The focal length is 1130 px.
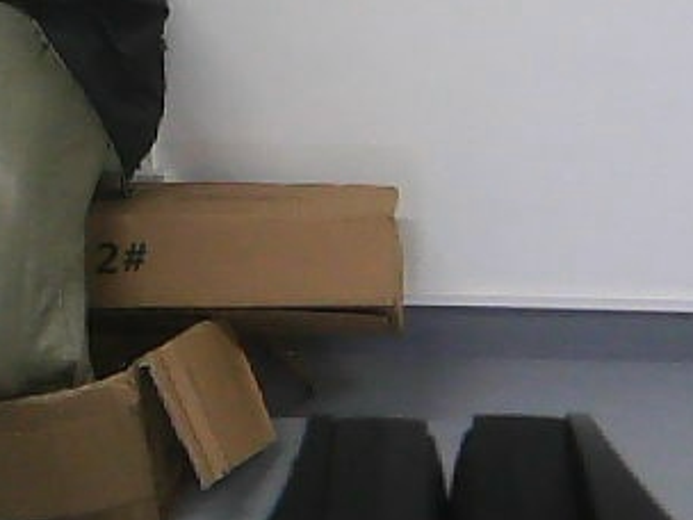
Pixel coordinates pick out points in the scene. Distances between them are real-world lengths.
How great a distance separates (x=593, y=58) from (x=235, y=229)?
0.656 meters

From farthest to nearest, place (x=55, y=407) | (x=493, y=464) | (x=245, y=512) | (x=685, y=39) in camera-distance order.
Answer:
(x=685, y=39) > (x=245, y=512) > (x=55, y=407) > (x=493, y=464)

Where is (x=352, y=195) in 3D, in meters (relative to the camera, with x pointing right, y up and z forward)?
(0.010, 0.107, 1.858)

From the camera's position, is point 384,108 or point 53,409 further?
point 384,108

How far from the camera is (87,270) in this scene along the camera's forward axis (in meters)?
1.771

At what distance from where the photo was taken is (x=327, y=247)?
5.730ft

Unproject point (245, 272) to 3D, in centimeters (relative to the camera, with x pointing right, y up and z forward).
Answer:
(-15.3, -1.9, 174.9)

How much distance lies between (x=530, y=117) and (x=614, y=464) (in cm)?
182.8

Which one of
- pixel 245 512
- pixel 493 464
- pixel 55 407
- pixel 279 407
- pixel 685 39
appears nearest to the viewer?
pixel 493 464

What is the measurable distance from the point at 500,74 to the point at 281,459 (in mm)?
725

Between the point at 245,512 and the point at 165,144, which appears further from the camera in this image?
the point at 165,144

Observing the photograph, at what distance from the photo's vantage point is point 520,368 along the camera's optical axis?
2.030 meters

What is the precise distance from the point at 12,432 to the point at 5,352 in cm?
11.2

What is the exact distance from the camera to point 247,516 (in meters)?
1.672

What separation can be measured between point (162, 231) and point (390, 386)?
1.626ft

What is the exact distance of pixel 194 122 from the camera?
6.510ft

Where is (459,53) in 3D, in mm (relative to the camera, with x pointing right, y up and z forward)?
(189, 348, 1875)

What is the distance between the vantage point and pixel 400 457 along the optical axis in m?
0.110

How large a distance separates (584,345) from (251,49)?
0.797 metres

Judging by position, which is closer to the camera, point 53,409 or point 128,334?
point 53,409

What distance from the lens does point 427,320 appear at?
2062 mm

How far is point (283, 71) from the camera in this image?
6.327 ft

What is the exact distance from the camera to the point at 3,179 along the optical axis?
5.064 feet
